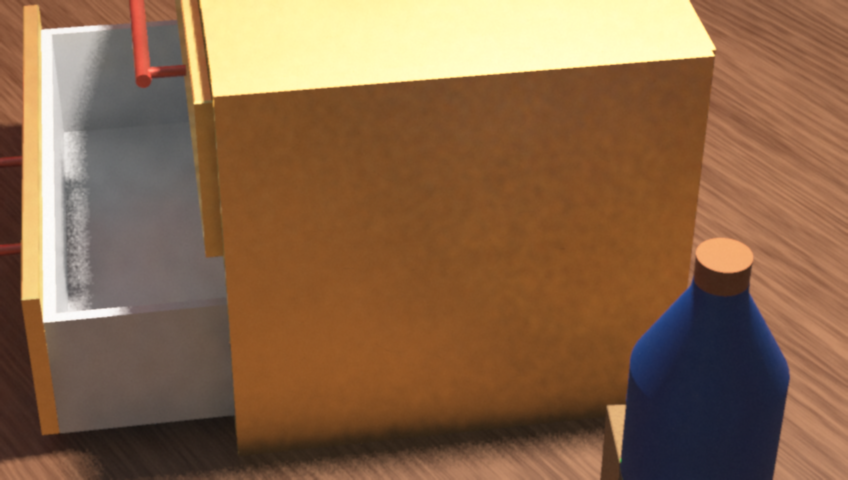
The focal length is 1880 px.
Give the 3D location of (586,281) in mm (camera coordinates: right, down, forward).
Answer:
(110, 28, 1269)

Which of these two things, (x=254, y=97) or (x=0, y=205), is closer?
(x=254, y=97)

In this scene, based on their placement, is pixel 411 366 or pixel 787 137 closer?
pixel 411 366

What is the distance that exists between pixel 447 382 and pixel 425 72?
0.25 m

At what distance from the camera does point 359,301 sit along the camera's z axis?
4.092 feet

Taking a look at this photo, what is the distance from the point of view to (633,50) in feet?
3.87

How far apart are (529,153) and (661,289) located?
0.16 meters

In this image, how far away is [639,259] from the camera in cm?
126.5

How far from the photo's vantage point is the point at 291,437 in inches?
51.58

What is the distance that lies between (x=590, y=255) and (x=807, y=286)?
0.29m

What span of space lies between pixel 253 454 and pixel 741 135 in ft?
1.86

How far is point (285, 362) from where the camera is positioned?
1268 mm

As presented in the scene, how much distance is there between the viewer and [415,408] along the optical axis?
1313 millimetres

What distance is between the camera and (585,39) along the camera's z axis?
1191mm

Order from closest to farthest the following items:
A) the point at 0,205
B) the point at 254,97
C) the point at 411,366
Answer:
the point at 254,97 < the point at 411,366 < the point at 0,205

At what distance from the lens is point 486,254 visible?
124.1cm

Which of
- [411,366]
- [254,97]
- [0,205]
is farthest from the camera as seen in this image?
[0,205]

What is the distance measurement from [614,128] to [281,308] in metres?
0.25

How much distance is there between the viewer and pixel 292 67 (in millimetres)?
1161

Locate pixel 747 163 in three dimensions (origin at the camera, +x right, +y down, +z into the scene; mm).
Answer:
(277, -66, 1606)

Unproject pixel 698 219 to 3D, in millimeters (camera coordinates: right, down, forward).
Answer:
(226, -17, 1541)

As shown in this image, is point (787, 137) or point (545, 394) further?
point (787, 137)

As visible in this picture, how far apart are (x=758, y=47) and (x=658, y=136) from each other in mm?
588
